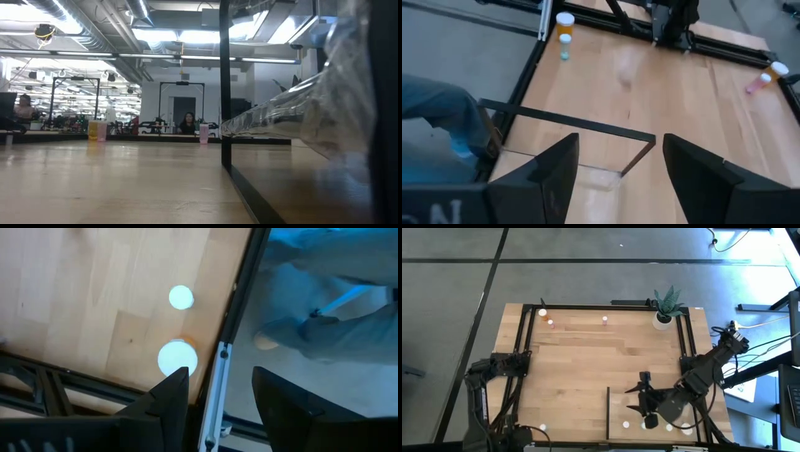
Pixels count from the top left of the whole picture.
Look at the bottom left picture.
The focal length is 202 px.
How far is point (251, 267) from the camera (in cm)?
27.2
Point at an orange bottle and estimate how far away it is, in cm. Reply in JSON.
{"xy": [178, 357], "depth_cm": 22.8}
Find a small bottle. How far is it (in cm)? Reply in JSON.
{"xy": [181, 297], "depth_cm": 22.1}
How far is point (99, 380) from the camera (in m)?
0.303
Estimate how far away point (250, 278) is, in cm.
27.3
